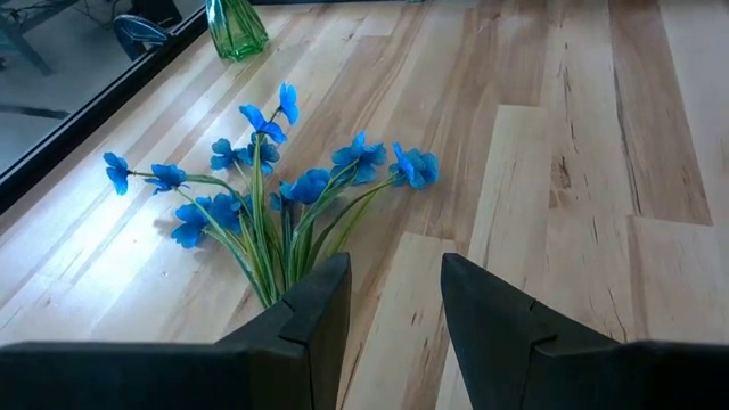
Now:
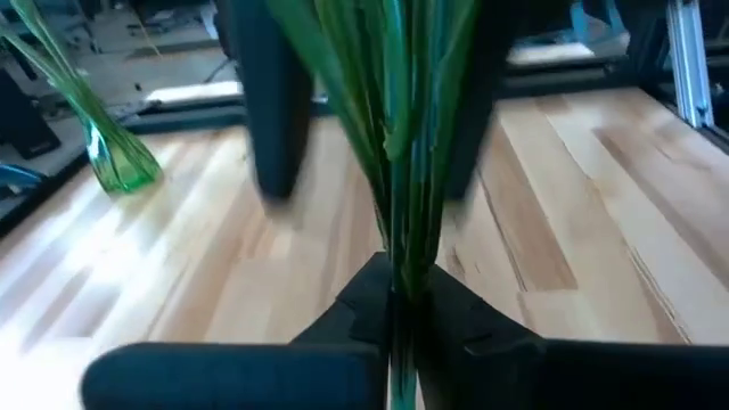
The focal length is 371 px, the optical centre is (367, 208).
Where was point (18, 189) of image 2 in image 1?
[149, 46]
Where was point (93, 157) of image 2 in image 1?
[211, 21]
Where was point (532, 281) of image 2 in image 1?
[651, 207]
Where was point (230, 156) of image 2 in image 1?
[335, 35]
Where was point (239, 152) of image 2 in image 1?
[345, 31]
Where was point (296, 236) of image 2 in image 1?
[393, 120]
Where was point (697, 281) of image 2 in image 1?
out of view
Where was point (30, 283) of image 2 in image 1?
[159, 129]
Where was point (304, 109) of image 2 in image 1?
moved
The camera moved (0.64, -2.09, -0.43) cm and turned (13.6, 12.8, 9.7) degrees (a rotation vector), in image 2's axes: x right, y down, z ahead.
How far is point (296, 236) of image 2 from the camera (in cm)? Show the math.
Same point in image 1: (393, 120)
Lens distortion: small
With the camera's turn undone = (393, 120) rotated by (-13.6, -12.8, -9.7) degrees = (302, 213)
Shift in y = 213 - 236 = -23 px
Pixels from centre = 213 - 208 = 5 px
Depth = (focal length * move down - pixels from centre * move ahead) / shift = (371 * (-2.09) - 5 * (-0.43)) / (-23) = (-775.39 - (-2.15)) / (-23) = -773.24 / (-23) = 33.6 cm
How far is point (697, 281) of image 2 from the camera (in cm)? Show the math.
Same point in image 1: out of view, so can't triangulate
Depth by eye ~ 24.5 cm
